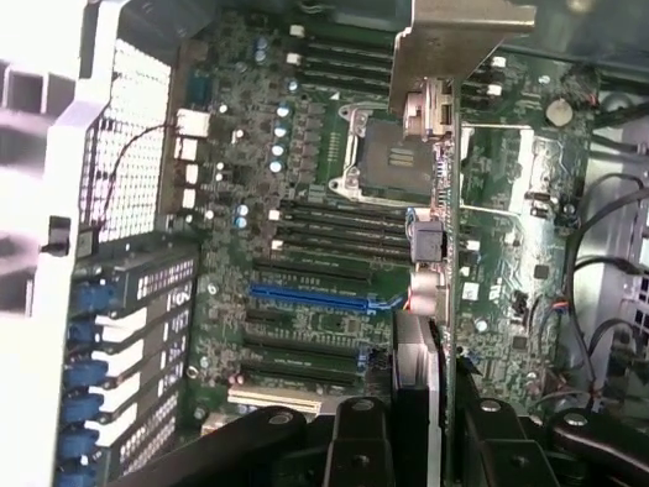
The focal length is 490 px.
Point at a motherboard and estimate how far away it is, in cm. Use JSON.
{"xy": [309, 183], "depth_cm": 37.0}
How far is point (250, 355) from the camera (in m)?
0.379
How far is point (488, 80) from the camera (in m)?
0.360
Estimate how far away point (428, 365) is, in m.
0.123
